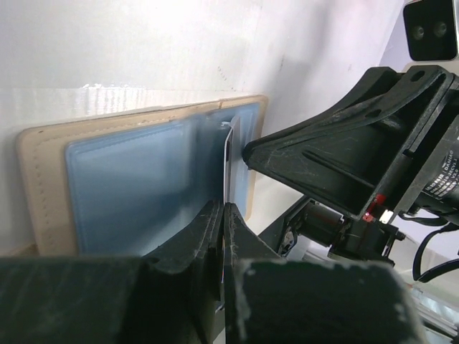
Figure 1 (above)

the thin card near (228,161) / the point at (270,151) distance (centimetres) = 2.8
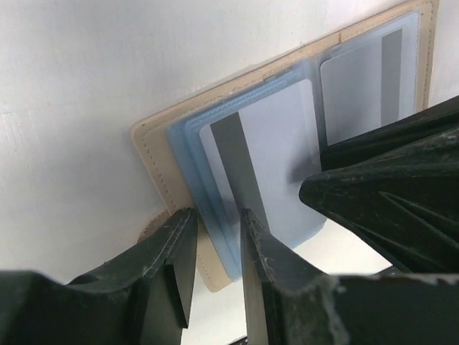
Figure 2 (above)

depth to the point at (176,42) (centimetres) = 11.8
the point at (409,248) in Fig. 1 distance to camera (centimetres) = 40.8
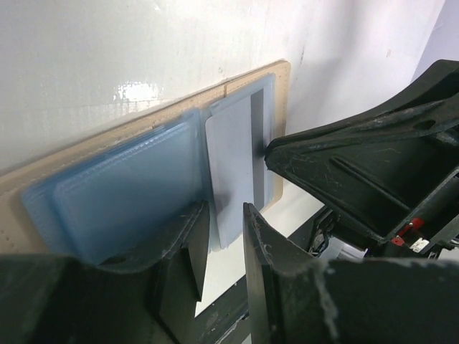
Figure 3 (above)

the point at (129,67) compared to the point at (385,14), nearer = point at (129,67)
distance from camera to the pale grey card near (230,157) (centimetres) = 15.6
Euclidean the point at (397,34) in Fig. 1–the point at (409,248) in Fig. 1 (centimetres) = 46.1
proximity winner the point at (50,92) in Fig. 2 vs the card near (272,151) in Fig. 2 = point at (50,92) in Fig. 2
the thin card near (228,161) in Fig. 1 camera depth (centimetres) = 16.9
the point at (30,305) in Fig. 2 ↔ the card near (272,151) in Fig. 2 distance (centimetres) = 13.2
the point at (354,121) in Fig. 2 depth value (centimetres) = 17.4
